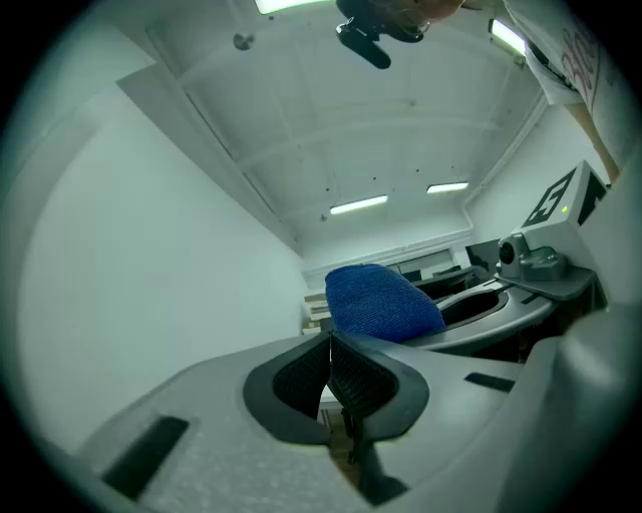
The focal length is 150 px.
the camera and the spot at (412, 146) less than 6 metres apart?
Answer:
Yes
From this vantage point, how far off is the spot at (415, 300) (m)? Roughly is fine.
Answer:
0.1
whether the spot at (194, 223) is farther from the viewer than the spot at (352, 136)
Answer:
No
